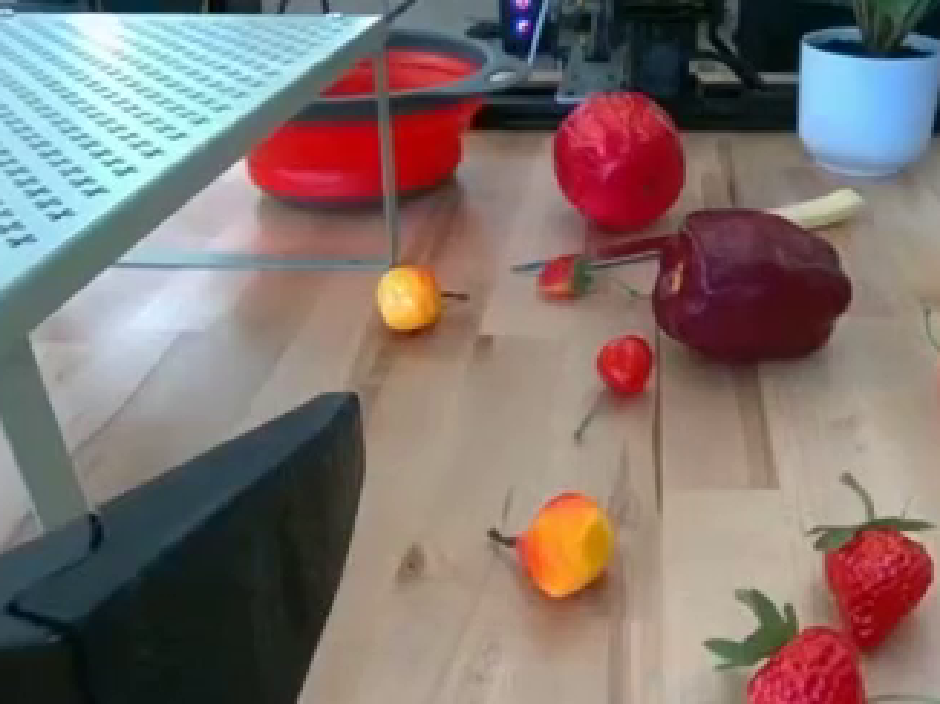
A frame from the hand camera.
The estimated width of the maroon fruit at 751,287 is 3.3 inches.
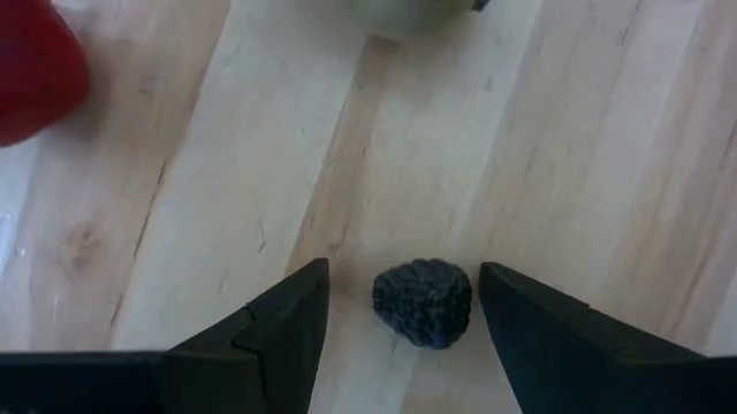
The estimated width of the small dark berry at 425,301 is 1.0 inches.
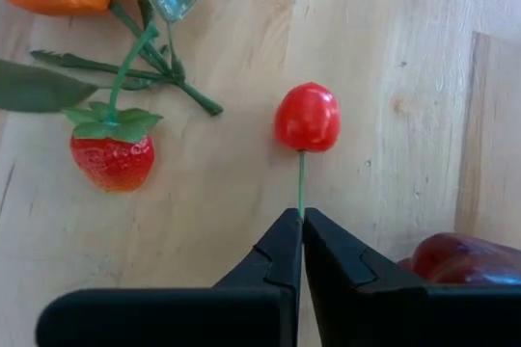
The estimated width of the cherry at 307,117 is 0.9 inches.
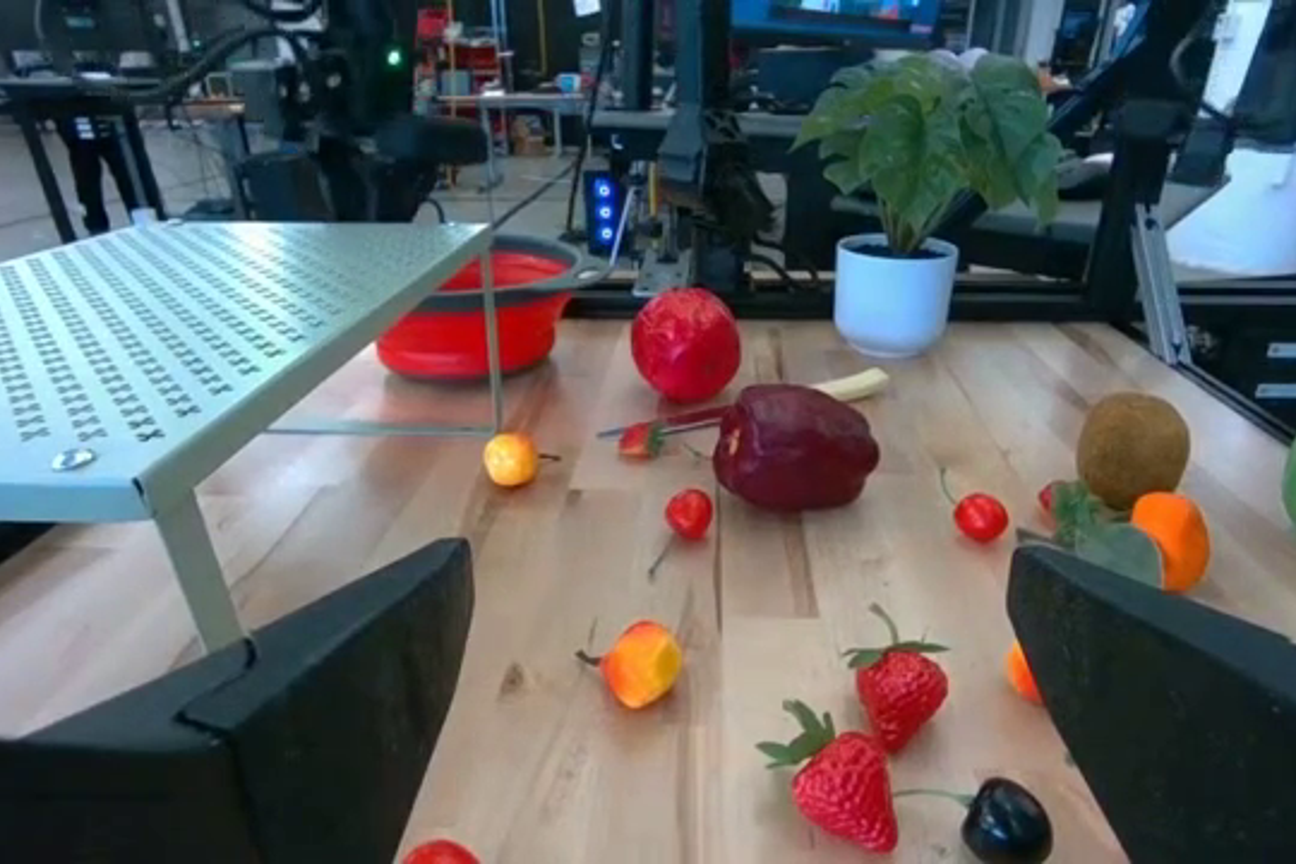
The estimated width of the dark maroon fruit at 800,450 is 3.5 inches.
